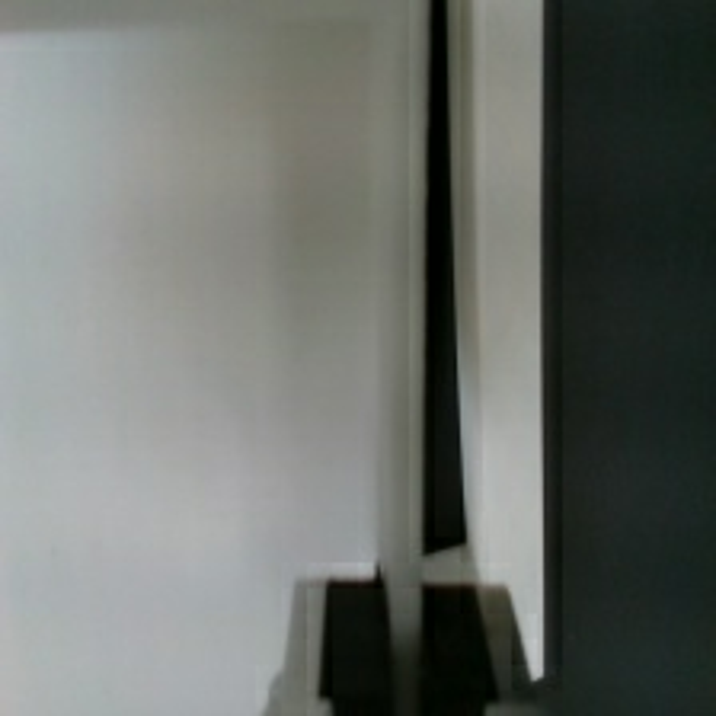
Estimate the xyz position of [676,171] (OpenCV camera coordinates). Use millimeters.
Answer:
(116, -38, 188)

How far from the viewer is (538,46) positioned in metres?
0.146

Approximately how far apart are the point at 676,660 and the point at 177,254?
234 mm

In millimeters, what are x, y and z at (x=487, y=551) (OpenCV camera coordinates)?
(44, 40, 179)

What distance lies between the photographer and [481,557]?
0.178 metres

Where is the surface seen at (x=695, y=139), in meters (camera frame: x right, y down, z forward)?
(0.122, -0.044, 0.186)

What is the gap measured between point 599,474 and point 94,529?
18.6cm

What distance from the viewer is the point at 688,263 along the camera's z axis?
0.195 meters

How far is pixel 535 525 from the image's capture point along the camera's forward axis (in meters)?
0.178

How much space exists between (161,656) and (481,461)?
0.106 metres

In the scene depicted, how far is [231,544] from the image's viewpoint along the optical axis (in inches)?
5.74

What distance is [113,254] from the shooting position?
13.8cm

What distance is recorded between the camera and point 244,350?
0.461 feet

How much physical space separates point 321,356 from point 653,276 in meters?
0.135

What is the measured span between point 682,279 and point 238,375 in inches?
6.64

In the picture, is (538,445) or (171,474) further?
(538,445)

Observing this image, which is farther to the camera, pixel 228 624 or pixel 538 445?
pixel 538 445

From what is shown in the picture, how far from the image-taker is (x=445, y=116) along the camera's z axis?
0.148m

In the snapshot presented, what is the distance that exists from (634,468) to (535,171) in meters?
0.101

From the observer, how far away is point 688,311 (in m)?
0.199
